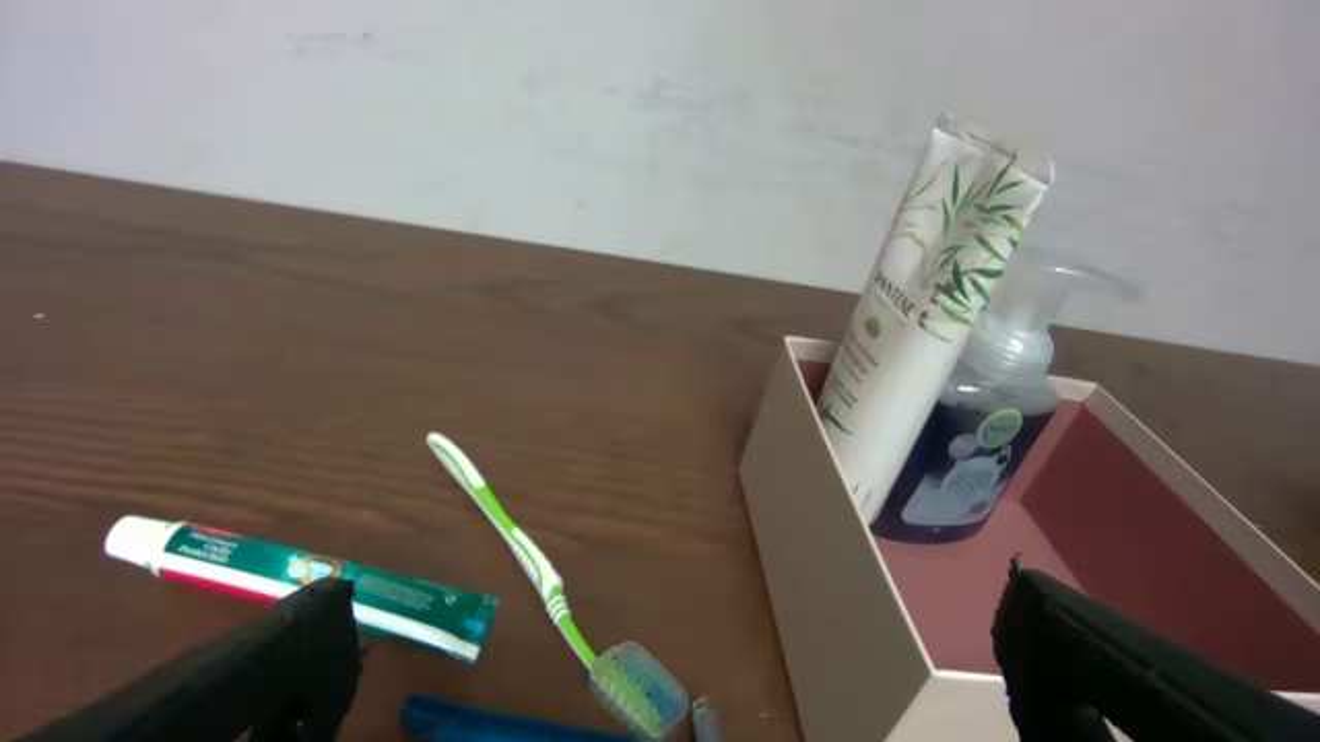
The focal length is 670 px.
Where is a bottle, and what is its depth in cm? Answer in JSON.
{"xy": [997, 405], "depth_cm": 31.8}
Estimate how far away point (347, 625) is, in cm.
9.3
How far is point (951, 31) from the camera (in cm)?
53.7
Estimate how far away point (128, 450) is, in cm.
31.0
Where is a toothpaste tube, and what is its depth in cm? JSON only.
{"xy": [194, 555], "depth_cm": 25.0}
